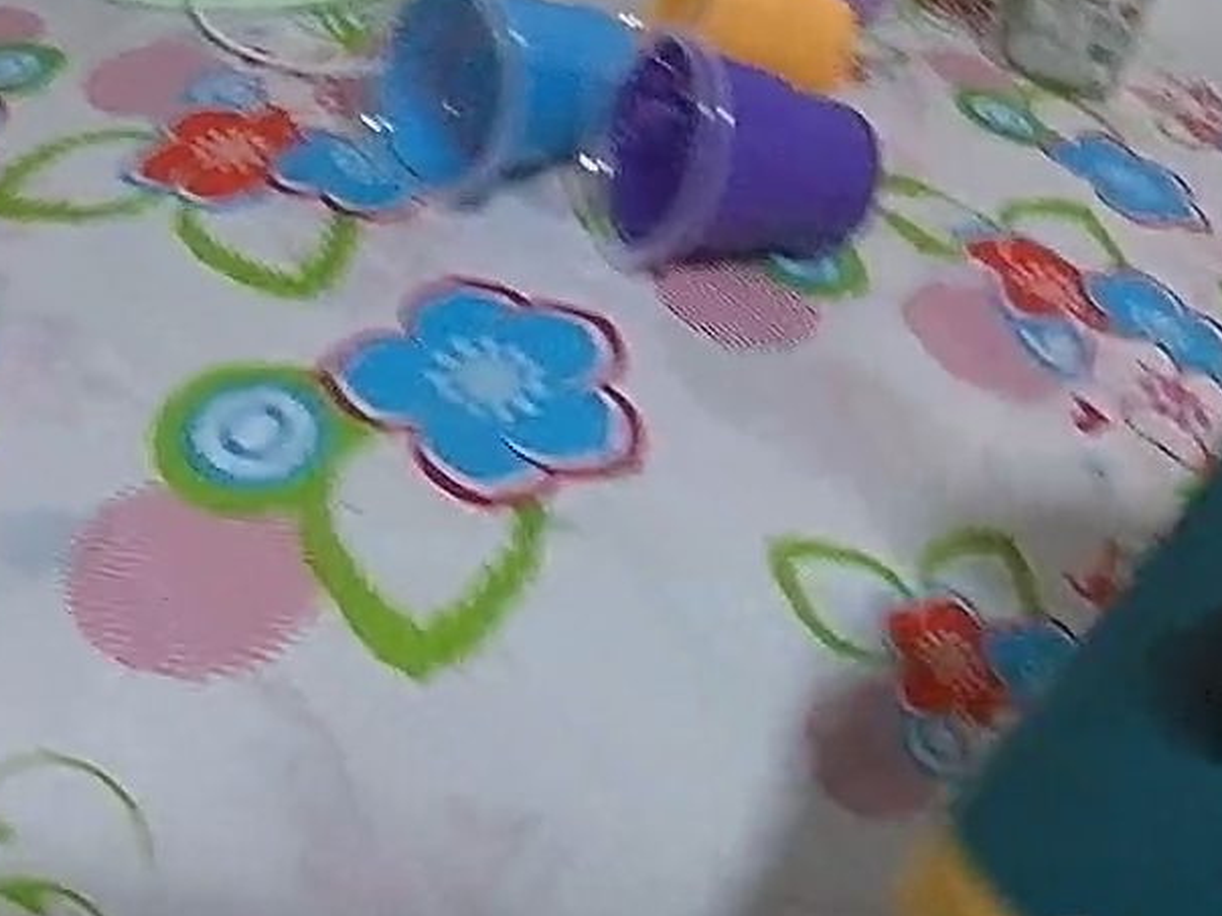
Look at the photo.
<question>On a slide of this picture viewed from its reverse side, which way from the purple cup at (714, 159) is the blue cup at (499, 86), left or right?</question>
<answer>Right.</answer>
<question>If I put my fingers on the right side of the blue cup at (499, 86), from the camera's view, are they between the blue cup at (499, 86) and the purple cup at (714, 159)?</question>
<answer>Yes.</answer>
